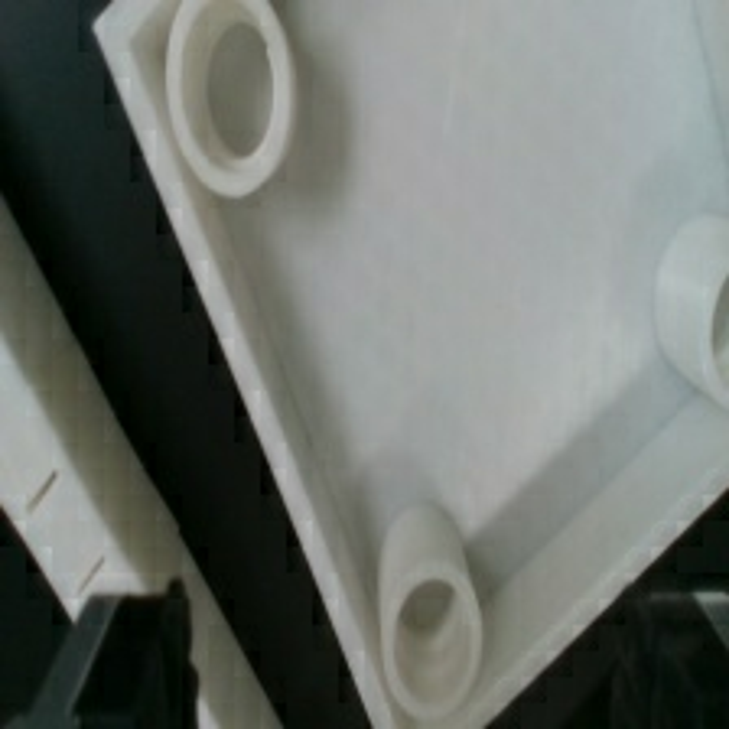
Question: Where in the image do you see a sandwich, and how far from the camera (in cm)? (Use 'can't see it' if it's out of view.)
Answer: can't see it

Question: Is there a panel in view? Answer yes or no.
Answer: Yes

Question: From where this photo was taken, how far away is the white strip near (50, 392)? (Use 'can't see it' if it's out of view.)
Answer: Approx. 15.3 cm

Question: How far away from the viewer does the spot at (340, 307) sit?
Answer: Approx. 17.4 cm

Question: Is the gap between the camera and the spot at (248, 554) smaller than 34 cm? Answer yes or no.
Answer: Yes

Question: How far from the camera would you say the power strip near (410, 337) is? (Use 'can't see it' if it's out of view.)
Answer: can't see it

